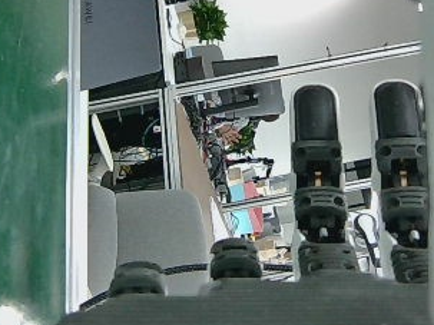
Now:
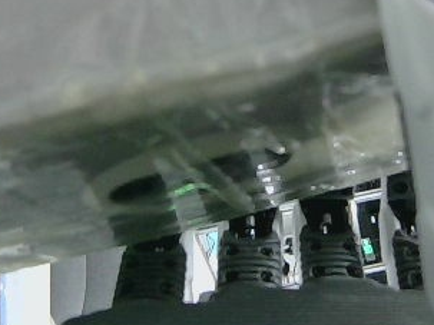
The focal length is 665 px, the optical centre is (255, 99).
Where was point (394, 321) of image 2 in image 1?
on the gripper
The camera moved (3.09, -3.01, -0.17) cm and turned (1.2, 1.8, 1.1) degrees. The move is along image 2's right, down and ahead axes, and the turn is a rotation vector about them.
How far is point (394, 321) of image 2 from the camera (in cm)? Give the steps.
In image 1: it moves with the camera, so can't triangulate
Depth by eye ≈ 18.6 cm
